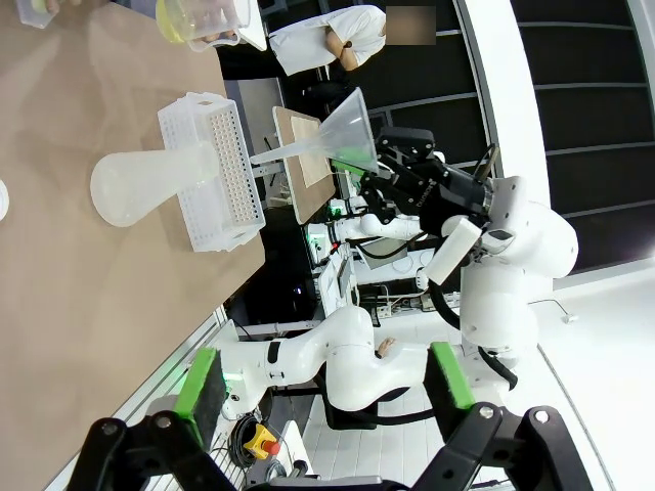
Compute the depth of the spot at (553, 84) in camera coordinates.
145.6 inches.

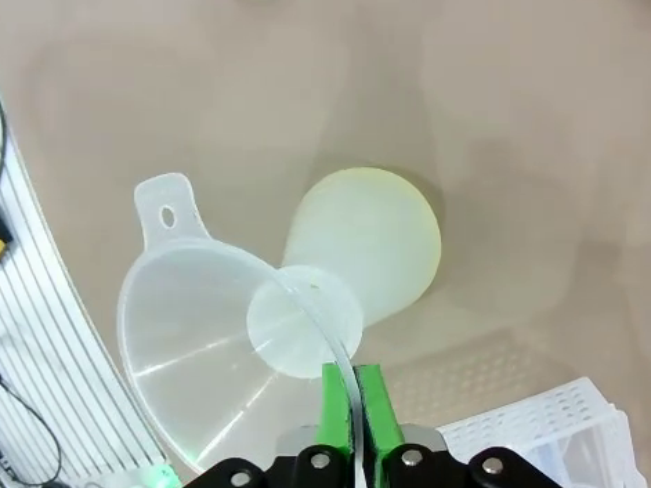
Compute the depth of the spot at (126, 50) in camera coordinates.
14.4 inches.

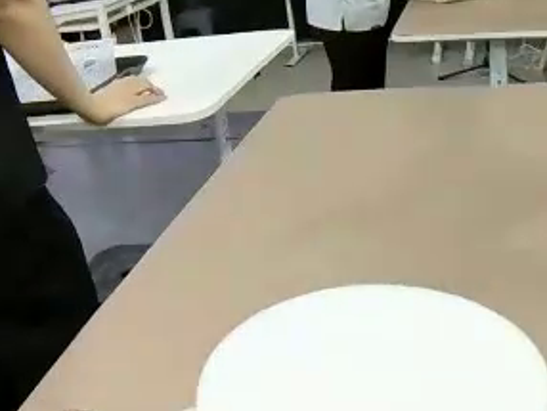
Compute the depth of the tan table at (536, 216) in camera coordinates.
25.3 inches.

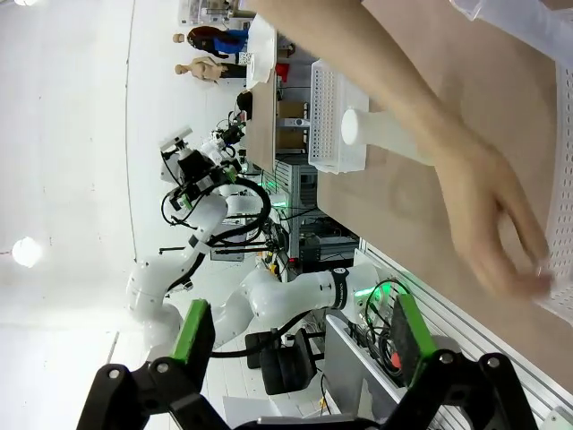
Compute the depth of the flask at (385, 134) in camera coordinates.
19.0 inches.

